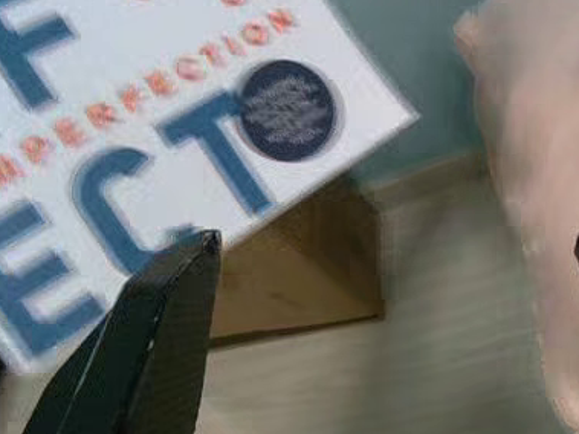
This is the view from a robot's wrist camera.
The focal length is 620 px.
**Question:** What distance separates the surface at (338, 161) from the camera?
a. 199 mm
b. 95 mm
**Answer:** a

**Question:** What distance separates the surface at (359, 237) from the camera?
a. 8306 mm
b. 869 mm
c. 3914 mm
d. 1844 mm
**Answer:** b

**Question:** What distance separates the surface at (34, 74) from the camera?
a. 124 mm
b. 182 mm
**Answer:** b

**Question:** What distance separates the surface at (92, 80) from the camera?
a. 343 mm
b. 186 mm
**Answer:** b

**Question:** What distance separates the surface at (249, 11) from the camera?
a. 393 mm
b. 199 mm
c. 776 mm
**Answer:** b

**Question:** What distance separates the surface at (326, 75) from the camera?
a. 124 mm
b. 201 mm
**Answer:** b

